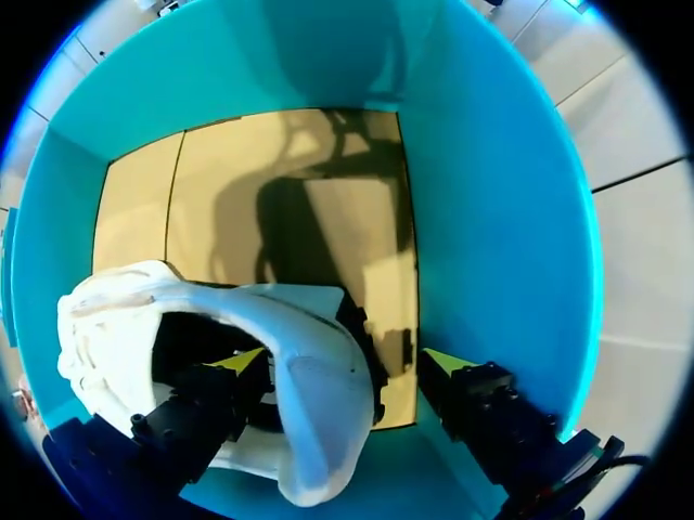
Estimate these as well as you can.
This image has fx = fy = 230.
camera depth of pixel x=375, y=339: 16.3 centimeters
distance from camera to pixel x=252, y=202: 16.5 centimeters
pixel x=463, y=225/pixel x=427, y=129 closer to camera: Pixel x=463, y=225
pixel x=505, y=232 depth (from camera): 7.3 centimeters
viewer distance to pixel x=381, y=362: 16.2 centimeters
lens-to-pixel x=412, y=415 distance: 16.0 centimeters
